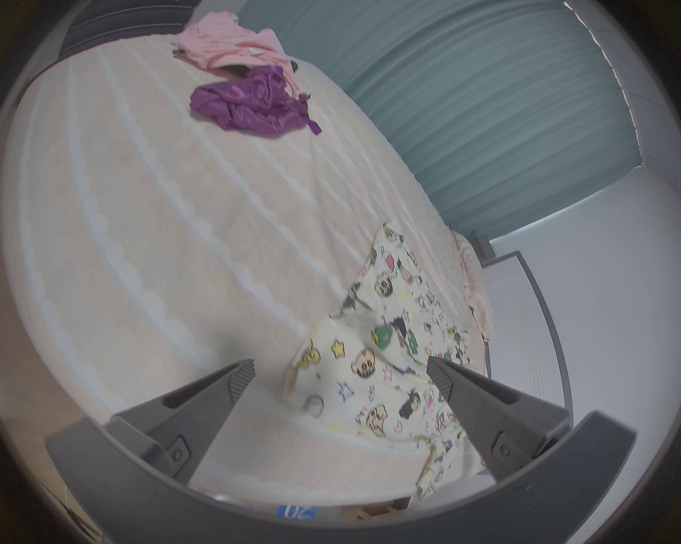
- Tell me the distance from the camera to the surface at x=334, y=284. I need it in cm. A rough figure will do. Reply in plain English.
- The depth is 24 centimeters.
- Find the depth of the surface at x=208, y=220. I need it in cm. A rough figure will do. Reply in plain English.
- 15 centimeters.
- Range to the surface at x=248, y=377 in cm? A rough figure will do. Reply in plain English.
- That's 9 centimeters.
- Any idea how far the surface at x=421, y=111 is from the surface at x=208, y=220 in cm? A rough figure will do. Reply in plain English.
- They're about 157 centimeters apart.
